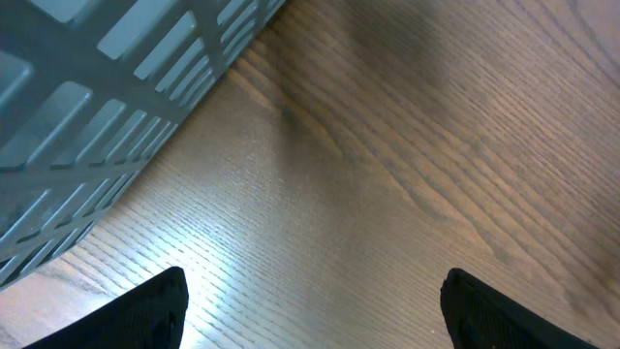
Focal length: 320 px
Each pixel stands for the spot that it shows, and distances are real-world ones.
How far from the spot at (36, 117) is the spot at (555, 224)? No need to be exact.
360 mm.
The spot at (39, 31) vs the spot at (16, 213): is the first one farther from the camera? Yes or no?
No.
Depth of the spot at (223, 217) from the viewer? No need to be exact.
243 mm.
